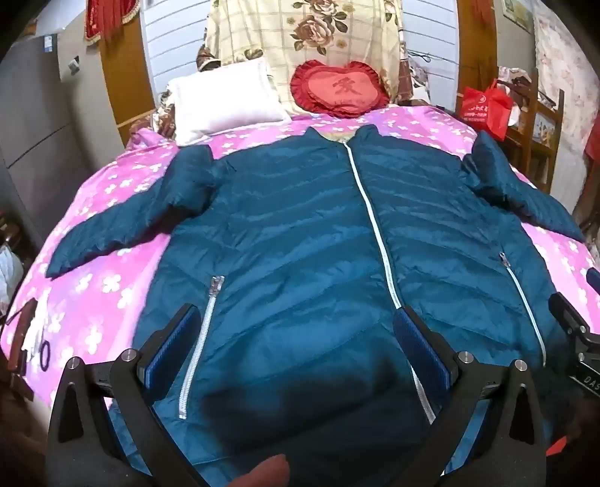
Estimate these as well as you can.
| true distance the spot at pixel <465, 329> to the spot at pixel <429, 224> | 15 centimeters |
| distance from camera to the spot at pixel <178, 329> | 8 centimeters |
| viewer distance to the spot at pixel <271, 47> | 74 centimeters |
| camera distance the spot at pixel <305, 236> minus the spot at pixel <397, 289> | 6 centimeters |
